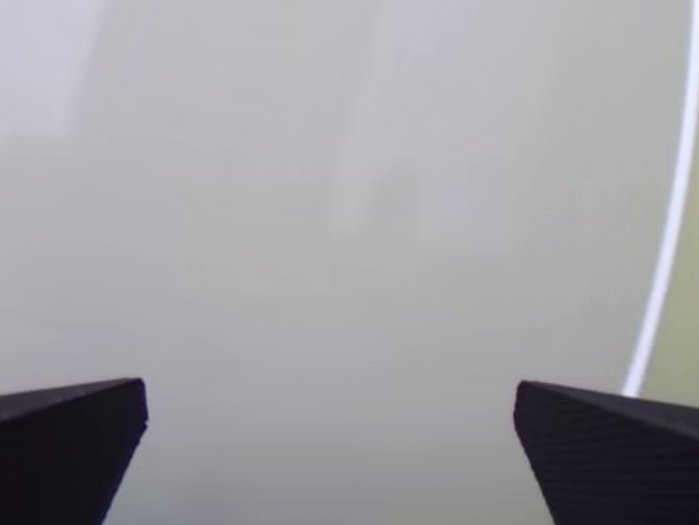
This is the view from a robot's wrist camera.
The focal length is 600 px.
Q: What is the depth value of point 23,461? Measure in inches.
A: 2.5 in
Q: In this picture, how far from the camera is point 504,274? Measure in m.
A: 0.469 m
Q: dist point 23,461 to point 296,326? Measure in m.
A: 0.338 m
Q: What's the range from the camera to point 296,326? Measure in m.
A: 0.403 m
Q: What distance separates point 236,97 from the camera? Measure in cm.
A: 36.3 cm
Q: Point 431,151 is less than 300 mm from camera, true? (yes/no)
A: no
